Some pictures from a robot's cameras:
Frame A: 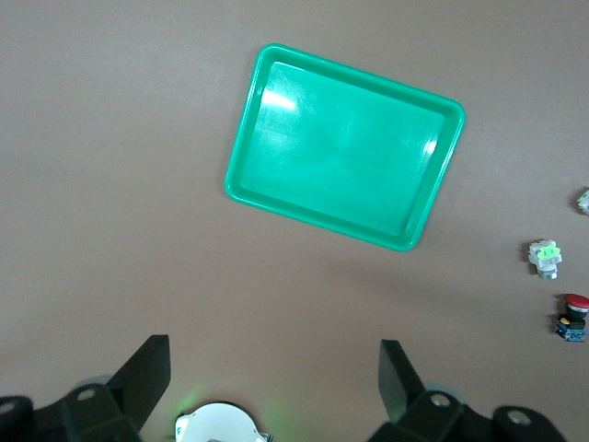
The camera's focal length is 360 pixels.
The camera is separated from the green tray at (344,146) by 0.589 m.
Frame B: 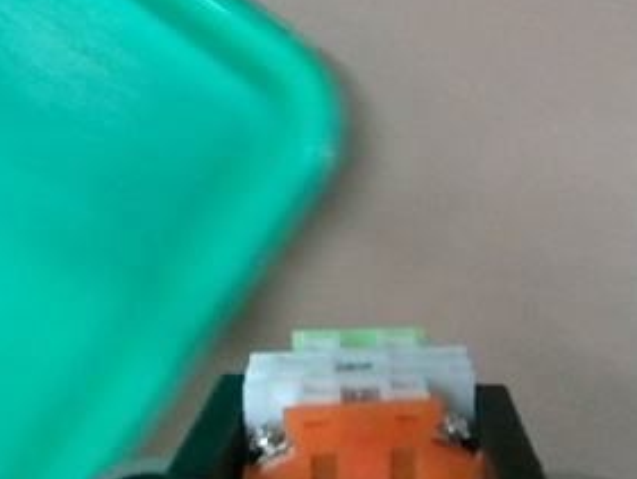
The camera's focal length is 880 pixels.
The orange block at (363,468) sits 0.133 m from the camera.
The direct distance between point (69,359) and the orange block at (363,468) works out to 0.178 m.
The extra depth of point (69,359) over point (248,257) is 0.038 m.
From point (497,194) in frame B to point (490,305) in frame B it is 0.034 m.
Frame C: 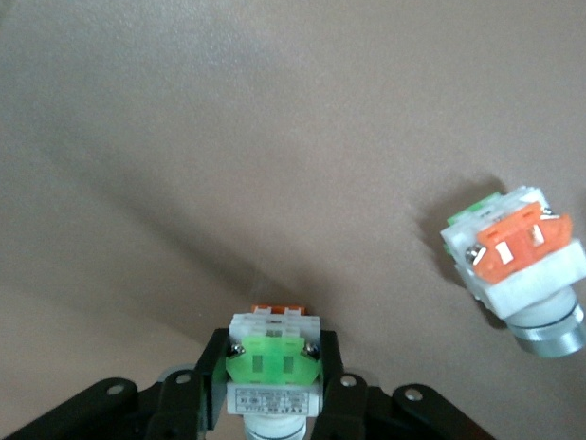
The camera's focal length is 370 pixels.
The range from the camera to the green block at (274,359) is 0.138 m.
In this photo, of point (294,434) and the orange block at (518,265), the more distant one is point (294,434).
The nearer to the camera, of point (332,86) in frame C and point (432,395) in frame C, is point (432,395) in frame C.
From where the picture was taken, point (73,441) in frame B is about 0.279 m away.
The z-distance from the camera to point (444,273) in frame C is 0.158 m.
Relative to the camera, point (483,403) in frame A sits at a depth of 0.687 m.
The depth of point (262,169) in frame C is 0.153 m.
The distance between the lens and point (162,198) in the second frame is 0.275 m.
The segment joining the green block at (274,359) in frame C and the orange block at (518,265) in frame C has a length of 0.095 m.
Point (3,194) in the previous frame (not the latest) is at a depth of 0.281 m.
